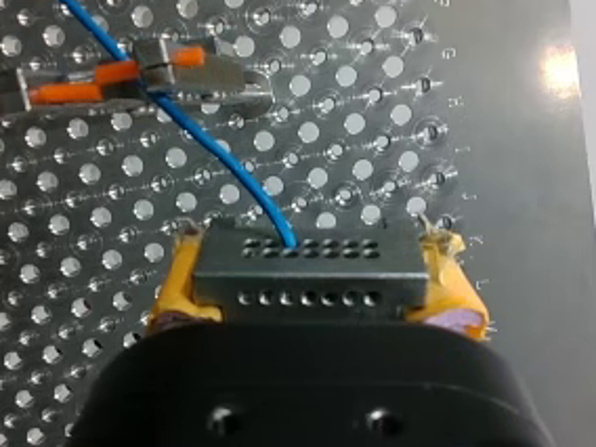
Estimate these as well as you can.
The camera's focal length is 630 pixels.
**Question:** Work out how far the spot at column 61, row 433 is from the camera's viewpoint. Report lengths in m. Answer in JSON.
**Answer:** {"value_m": 0.321}

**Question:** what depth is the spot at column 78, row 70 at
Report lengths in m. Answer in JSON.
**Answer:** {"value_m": 0.287}

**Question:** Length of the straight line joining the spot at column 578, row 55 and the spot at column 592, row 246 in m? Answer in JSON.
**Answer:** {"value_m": 0.090}

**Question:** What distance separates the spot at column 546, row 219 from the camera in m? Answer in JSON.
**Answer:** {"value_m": 0.299}

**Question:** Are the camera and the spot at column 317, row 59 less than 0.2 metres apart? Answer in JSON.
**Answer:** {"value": false}

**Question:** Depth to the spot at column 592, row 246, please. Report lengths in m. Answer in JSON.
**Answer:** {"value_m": 0.302}

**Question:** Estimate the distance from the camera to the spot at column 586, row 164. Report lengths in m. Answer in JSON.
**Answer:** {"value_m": 0.294}

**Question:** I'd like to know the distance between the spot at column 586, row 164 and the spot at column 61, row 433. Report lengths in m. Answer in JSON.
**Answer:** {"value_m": 0.288}

